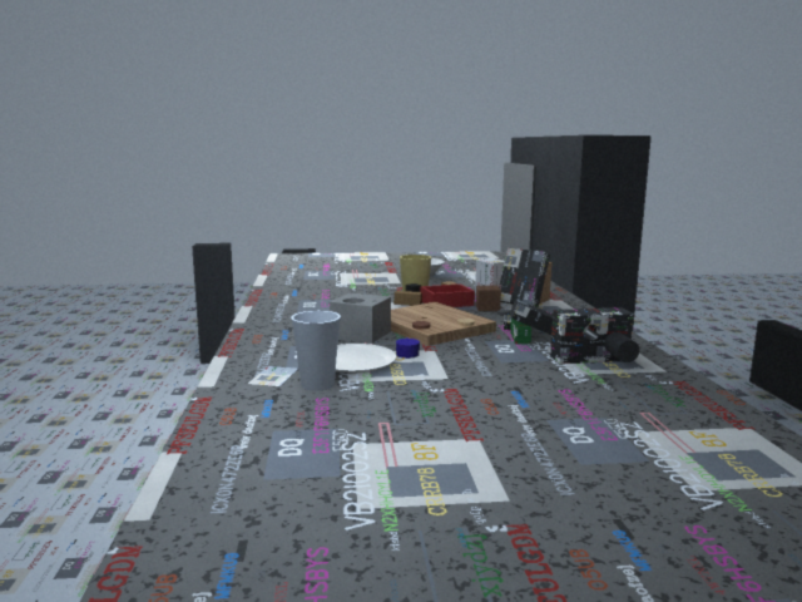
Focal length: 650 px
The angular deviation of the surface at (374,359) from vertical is 88 deg.
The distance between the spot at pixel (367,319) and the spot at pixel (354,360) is 5 inches.
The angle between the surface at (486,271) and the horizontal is 90 deg.
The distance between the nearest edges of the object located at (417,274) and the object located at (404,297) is 4 inches.
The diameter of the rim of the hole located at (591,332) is 1 inch.
